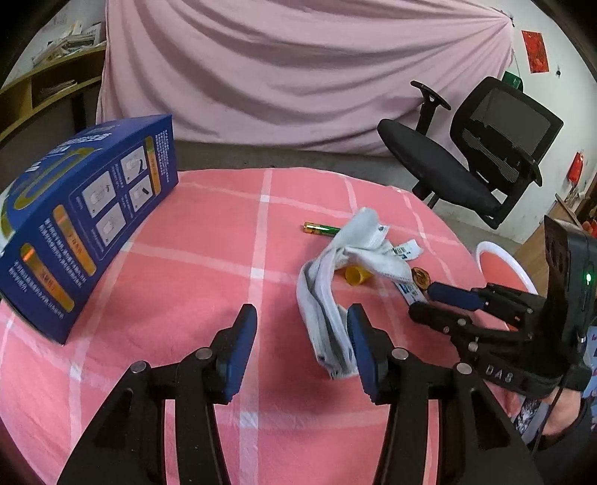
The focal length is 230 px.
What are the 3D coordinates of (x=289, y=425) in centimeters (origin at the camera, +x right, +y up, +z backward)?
(-0.5, -9.2, -9.5)

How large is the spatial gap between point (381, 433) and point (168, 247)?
0.192 meters

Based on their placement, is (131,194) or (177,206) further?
(177,206)

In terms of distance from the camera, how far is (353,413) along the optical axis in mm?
105

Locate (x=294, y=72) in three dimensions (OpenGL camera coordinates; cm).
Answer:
(-2.0, 69.1, -68.6)

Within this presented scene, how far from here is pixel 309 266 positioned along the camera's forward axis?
6.08 inches

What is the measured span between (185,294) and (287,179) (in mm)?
185

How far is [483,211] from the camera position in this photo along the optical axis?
522 mm

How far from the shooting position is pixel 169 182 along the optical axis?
0.184m

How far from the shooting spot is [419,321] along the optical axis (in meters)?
0.162

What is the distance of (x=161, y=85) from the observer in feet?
1.945

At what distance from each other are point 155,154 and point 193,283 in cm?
11.2

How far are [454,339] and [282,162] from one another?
1091 mm

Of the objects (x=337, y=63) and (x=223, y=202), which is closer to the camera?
(x=223, y=202)

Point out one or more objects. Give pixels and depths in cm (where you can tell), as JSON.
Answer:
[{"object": "blue carton", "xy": [86, 219]}, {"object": "yellow cap", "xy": [356, 275], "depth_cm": 17.3}, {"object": "black office chair", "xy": [466, 163]}, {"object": "brown dried slice", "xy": [419, 278], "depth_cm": 20.7}, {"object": "white-rimmed red container", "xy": [499, 258]}, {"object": "pink checked tablecloth", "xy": [186, 261], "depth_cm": 14.9}]

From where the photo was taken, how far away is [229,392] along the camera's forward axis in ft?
0.214

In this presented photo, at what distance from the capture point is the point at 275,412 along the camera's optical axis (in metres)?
0.099

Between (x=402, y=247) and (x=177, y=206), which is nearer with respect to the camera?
(x=177, y=206)
